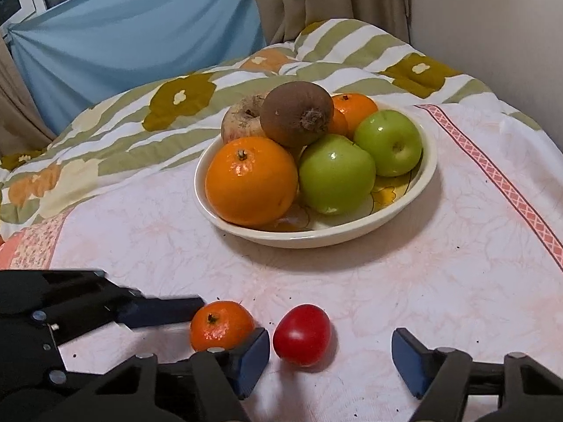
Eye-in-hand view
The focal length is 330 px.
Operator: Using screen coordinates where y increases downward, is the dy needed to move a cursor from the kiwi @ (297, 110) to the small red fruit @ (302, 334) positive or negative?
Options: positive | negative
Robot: positive
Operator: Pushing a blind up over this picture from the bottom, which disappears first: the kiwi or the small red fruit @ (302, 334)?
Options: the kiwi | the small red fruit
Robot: the small red fruit
